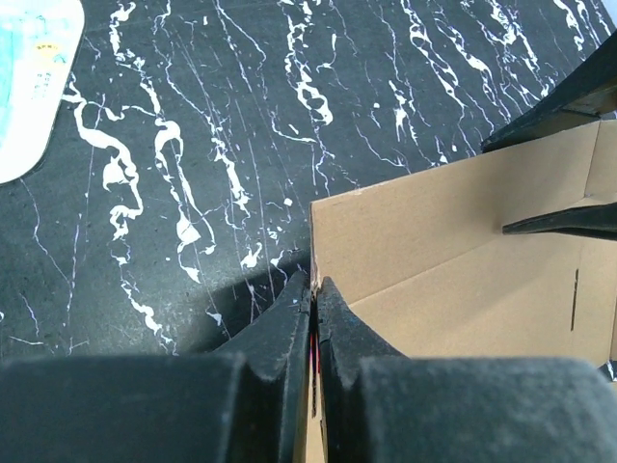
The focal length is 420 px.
The surface at x=272, y=422 and the surface at x=286, y=122: how much farther off is the second one?
=> 11.6 inches
I want the one farther from the camera, the surface at x=511, y=87 or the surface at x=287, y=113.
=> the surface at x=511, y=87
Compared with the surface at x=522, y=180, is the surface at x=227, y=121 closer to the camera?
=> no
Estimate the distance that separates the surface at x=272, y=422 and the surface at x=295, y=195.
=> 11.2 inches
the depth at the surface at x=295, y=195?
=> 12.9 inches
Estimate the real-world distance between the surface at x=511, y=87 and the surface at x=227, y=121.
=> 13.2 inches
